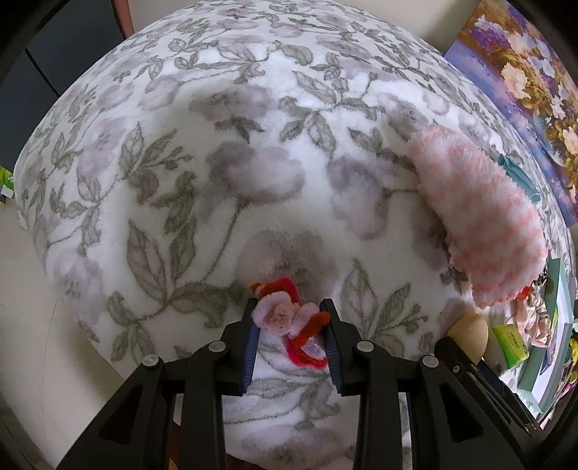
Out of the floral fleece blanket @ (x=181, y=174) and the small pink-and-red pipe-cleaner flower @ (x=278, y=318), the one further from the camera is the floral fleece blanket.
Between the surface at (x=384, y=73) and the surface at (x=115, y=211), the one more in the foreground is the surface at (x=115, y=211).
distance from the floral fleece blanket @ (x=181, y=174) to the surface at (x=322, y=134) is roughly 4.3 inches
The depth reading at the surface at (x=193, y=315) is 4.8 inches.
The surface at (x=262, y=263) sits 5.2 inches from the camera.
